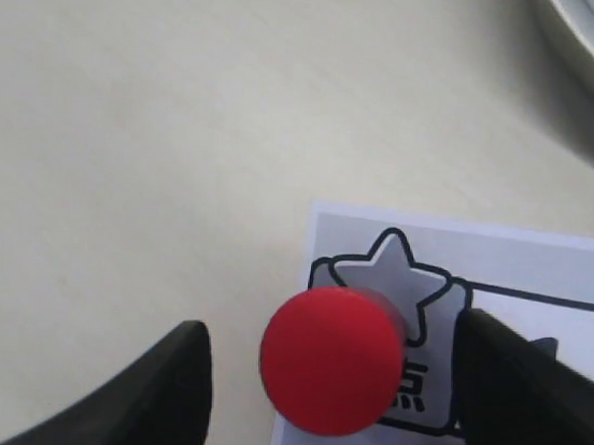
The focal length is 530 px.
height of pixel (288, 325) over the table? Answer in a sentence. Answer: It's 0.054 m up.
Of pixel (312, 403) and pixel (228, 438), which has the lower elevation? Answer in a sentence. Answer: Pixel (228, 438) is lower.
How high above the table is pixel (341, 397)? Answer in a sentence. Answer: It's 0.055 m up.
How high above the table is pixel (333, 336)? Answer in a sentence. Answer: Its height is 0.055 m.
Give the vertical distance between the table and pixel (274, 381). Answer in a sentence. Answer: It's 0.054 m up.
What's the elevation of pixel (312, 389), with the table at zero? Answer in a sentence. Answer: Its height is 0.055 m.
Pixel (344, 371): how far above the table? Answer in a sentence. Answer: It's 0.055 m up.
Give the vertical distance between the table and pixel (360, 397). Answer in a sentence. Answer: It's 0.055 m up.
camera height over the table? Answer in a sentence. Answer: The camera is at 0.179 m.
